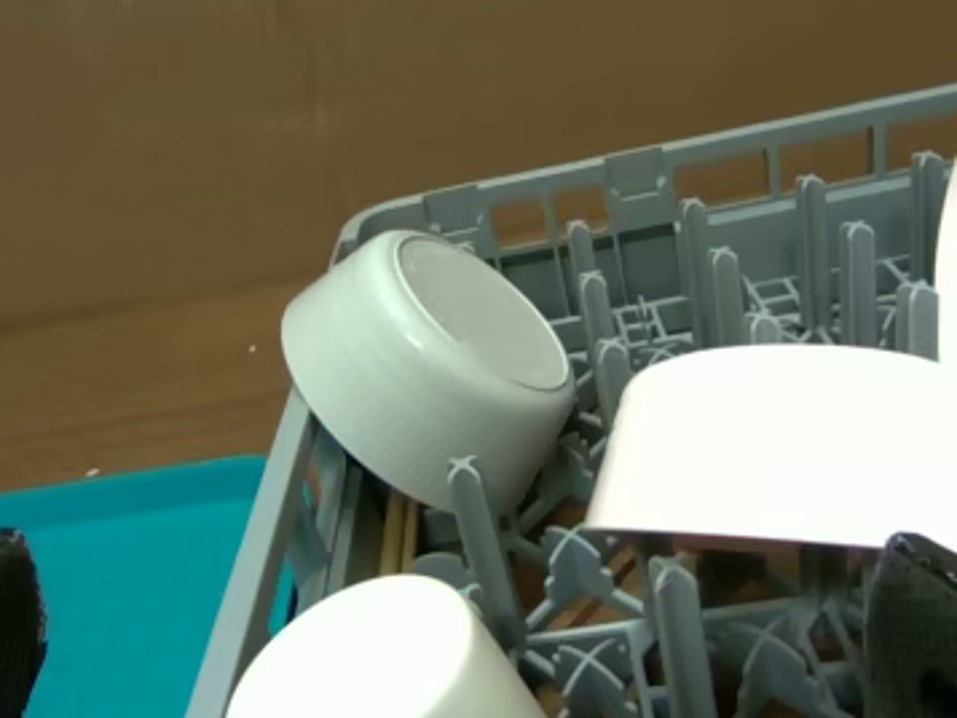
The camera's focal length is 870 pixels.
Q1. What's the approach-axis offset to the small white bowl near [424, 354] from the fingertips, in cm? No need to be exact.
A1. approximately 18 centimetres

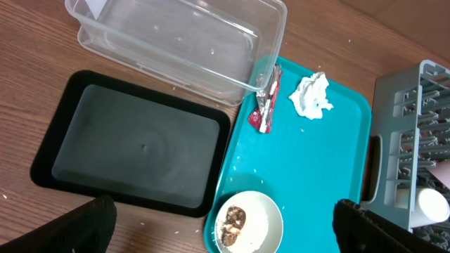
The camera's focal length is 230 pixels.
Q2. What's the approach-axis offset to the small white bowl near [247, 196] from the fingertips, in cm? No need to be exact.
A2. approximately 24 centimetres

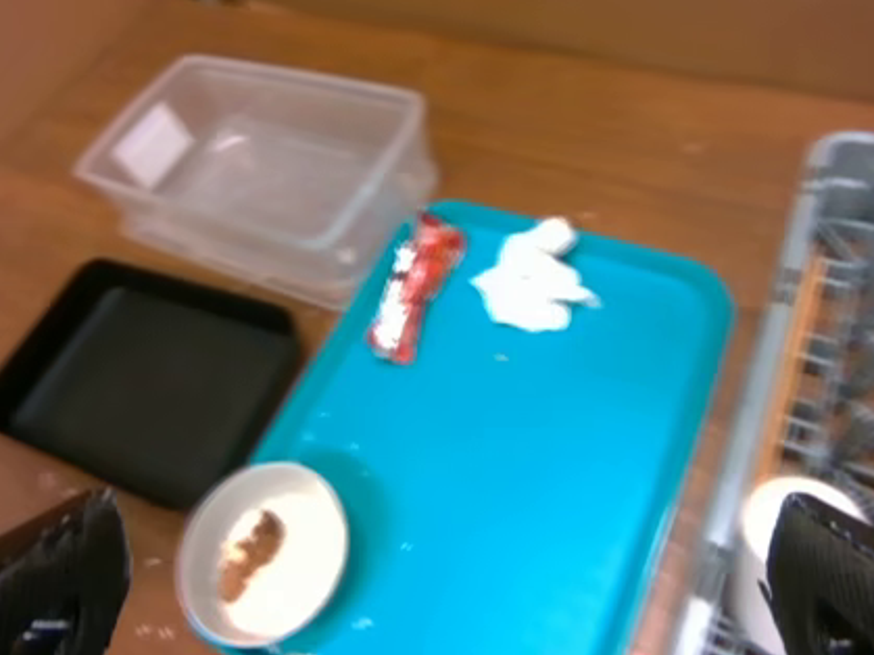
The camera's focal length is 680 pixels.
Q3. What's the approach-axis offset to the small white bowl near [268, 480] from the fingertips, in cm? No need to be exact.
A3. approximately 32 centimetres

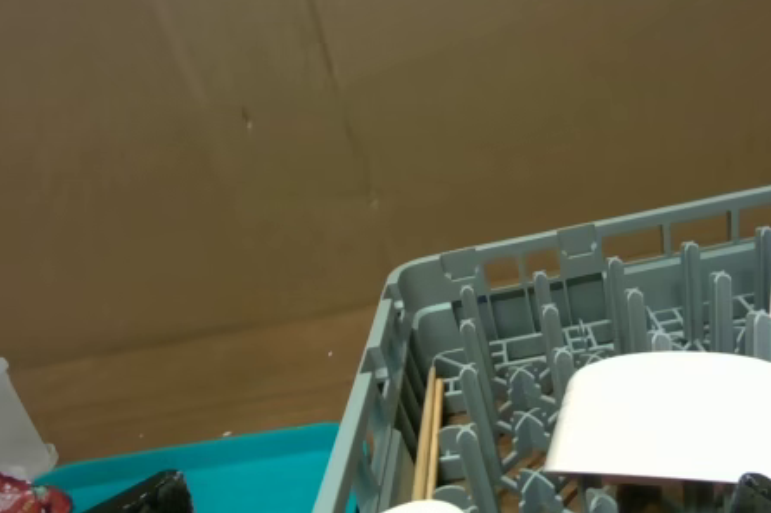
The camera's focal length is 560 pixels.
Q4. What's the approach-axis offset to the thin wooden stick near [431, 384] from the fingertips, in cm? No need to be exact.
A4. approximately 28 centimetres

